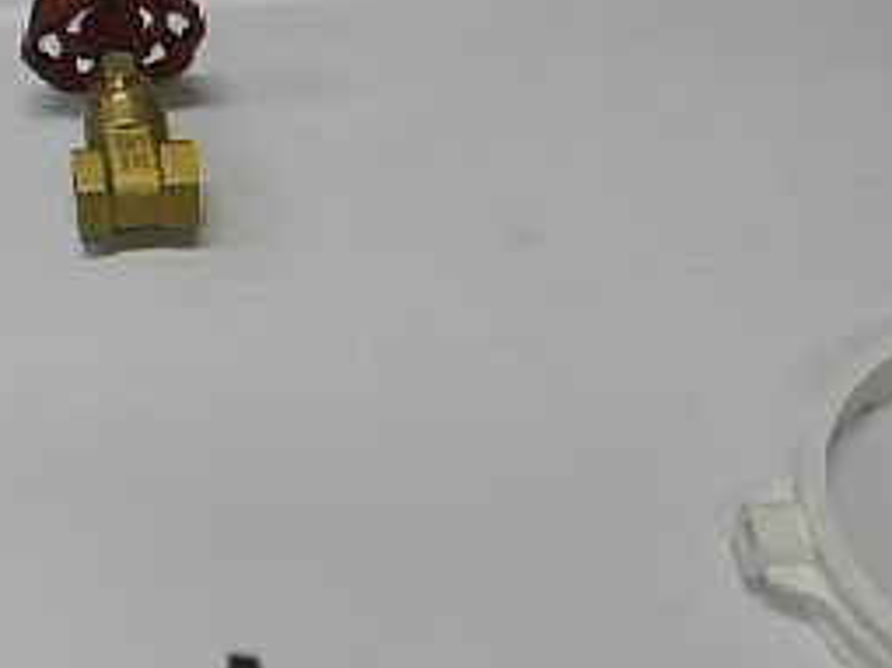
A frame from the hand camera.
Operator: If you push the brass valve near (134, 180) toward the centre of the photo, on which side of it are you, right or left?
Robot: left
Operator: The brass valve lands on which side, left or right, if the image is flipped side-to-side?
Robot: right
